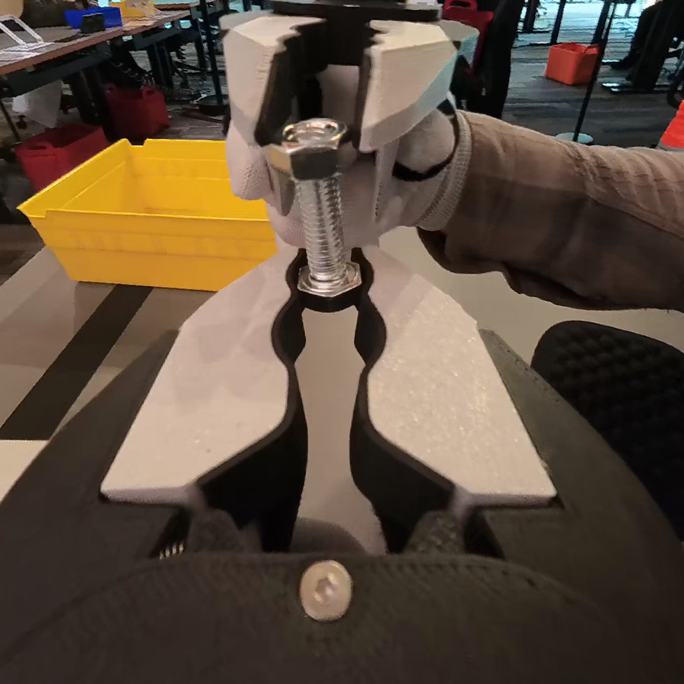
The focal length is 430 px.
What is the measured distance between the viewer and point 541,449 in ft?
0.24

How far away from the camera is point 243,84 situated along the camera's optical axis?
0.09 metres

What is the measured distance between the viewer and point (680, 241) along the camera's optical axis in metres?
0.28

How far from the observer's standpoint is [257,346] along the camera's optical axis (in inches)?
3.52

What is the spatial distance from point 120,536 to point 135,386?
2.8 cm

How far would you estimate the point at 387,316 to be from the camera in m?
0.10

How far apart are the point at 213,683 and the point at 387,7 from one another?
0.645ft

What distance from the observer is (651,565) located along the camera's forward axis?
0.06 meters

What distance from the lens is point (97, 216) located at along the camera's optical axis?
413 millimetres

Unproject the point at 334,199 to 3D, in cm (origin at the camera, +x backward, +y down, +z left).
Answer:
(-9.3, -3.3, 0.2)

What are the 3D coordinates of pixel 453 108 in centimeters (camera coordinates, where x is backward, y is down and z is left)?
(-15.1, -8.8, -4.0)

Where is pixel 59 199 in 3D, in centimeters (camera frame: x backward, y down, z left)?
(-46.8, -16.9, 32.7)

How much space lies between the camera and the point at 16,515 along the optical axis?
0.06 meters

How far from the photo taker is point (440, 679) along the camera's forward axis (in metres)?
0.05
